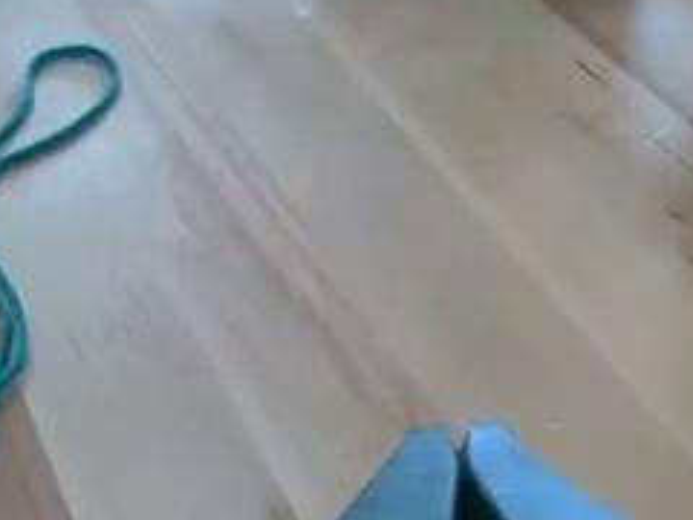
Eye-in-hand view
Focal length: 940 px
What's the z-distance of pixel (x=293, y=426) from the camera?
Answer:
22.1 cm
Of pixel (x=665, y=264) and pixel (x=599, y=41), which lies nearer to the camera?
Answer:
Pixel (x=665, y=264)
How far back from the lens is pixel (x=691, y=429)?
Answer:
22.4 cm
